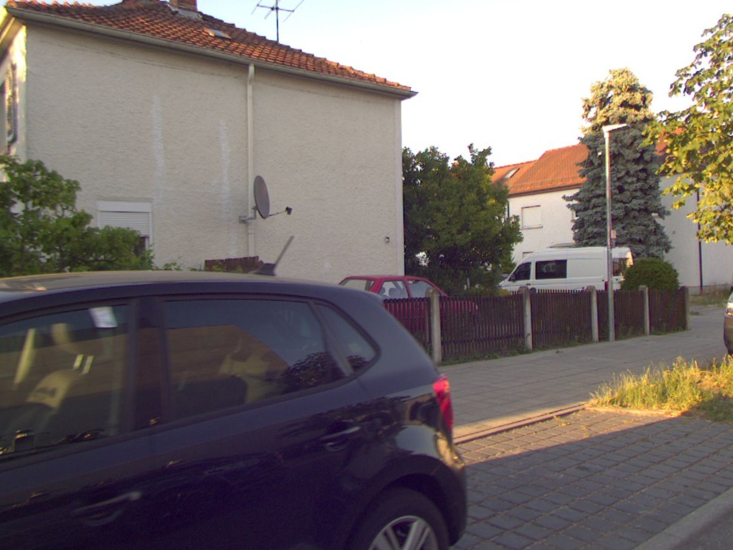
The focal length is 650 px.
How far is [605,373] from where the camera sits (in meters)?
9.20

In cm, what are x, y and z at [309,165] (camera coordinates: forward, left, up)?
(1424, 128, 234)

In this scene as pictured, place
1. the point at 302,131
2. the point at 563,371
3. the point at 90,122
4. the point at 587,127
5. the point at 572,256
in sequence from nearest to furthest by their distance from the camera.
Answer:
the point at 563,371 → the point at 90,122 → the point at 302,131 → the point at 572,256 → the point at 587,127

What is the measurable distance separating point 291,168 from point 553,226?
26.1 meters

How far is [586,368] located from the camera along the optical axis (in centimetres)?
977

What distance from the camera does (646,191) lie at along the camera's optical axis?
27.9 meters

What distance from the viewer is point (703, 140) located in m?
7.48

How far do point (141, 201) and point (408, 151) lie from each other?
29.5 feet

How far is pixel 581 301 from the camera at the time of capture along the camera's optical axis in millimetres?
13712

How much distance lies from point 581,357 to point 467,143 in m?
7.88

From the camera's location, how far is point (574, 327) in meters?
13.3

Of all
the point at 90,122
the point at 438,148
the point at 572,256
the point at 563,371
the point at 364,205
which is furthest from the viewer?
the point at 572,256

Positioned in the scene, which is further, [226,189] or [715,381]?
[226,189]

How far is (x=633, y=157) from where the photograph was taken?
90.3 ft

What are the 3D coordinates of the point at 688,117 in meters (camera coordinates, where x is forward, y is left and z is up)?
(7.78, -3.86, 1.82)

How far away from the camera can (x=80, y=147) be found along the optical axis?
36.8ft

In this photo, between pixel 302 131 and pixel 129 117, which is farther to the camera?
pixel 302 131

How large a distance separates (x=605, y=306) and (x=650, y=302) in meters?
2.32

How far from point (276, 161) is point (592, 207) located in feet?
60.5

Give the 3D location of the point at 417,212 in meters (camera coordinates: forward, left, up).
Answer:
(16.69, -1.33, 1.55)

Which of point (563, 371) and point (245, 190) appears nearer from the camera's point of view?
point (563, 371)

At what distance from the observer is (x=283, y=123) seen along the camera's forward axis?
13845mm

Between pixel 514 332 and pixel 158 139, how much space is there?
750 cm
